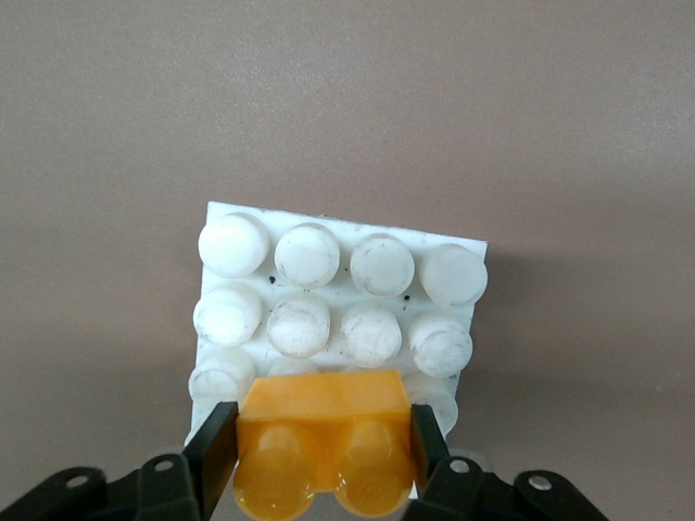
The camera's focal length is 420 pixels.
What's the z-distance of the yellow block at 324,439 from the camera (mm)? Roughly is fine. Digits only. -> 141
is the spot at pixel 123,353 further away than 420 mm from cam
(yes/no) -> No.
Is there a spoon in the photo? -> No, there is no spoon in the photo.
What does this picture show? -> A black gripper holds a shiny orange toy brick over a white studded toy brick on a plain brownish surface.
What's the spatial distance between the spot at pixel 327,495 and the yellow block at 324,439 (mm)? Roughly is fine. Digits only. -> 113
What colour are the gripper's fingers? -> The gripper's fingers are black.
